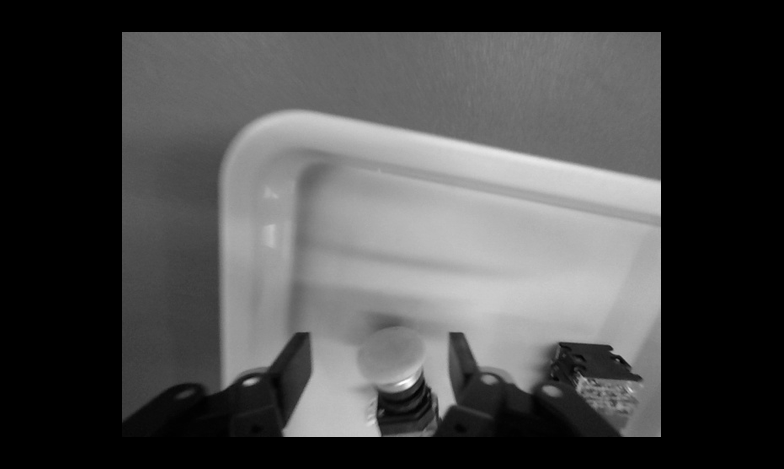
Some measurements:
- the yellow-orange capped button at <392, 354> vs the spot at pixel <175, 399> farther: The yellow-orange capped button at <392, 354>.
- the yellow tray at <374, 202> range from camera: 6.7 in.
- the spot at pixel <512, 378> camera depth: 8.1 in.
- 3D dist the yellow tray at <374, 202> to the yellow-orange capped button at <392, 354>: 3.3 in.
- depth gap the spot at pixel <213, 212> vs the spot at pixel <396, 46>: 1.2 in.
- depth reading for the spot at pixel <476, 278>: 7.2 in.
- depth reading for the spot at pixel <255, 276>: 6.2 in.
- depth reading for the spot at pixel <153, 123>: 6.4 in.
